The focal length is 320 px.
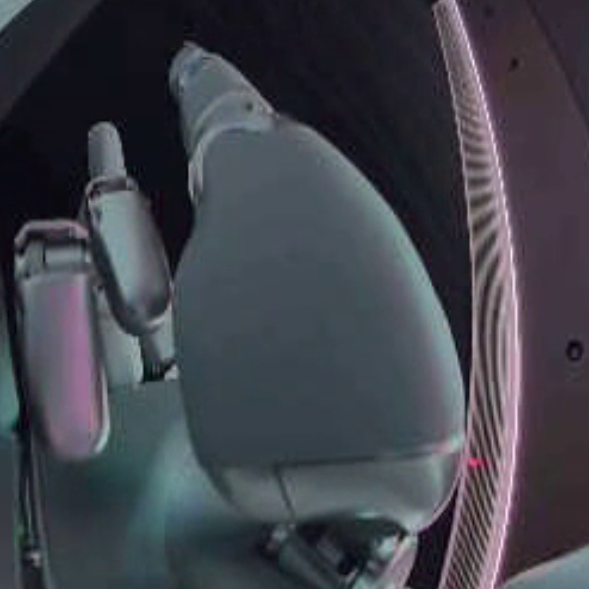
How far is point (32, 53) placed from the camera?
0.527 feet

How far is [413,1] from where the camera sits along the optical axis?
1657 mm

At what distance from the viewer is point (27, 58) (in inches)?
6.22

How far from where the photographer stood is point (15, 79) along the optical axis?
6.20 inches

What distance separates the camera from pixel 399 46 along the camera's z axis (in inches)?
53.46

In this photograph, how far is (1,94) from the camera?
147mm
